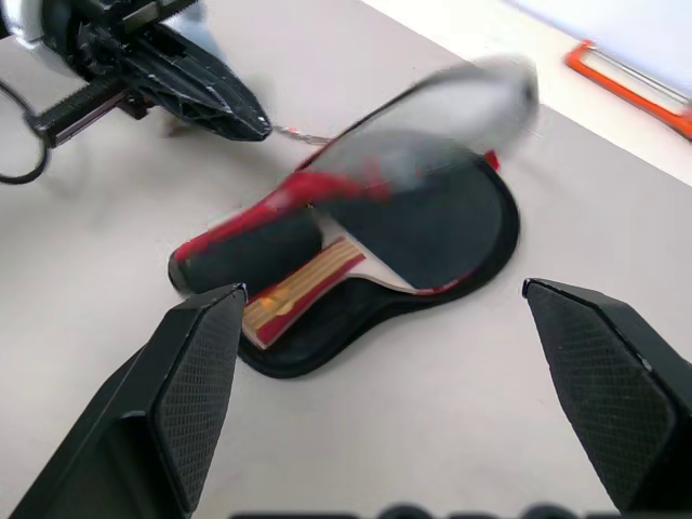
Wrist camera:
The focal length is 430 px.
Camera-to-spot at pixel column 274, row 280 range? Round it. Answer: 11 inches.
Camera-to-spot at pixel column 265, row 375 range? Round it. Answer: 11 inches.
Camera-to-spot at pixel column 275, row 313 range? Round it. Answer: 10 inches.
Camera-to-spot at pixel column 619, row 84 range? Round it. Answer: 22 inches.
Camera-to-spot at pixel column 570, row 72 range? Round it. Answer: 22 inches.
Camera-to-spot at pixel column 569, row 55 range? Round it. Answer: 23 inches.
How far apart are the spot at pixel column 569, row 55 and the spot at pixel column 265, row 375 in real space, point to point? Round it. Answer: 23 inches.
